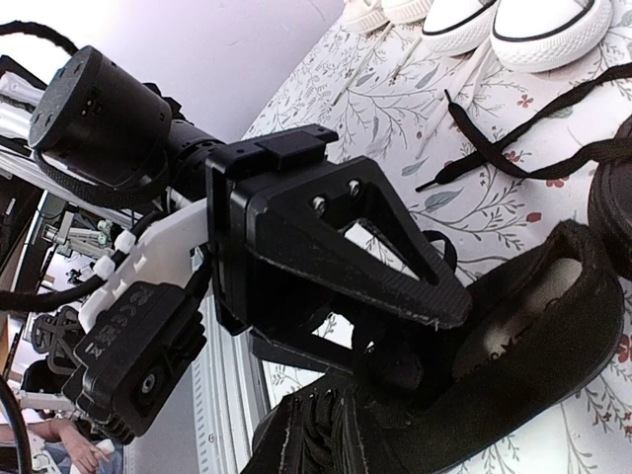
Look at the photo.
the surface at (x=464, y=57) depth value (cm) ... 25.6
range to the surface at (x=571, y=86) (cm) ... 16.7
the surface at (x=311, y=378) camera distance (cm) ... 25.1
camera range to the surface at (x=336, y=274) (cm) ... 10.7
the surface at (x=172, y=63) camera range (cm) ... 59.8
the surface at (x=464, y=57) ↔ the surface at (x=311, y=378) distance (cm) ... 30.7
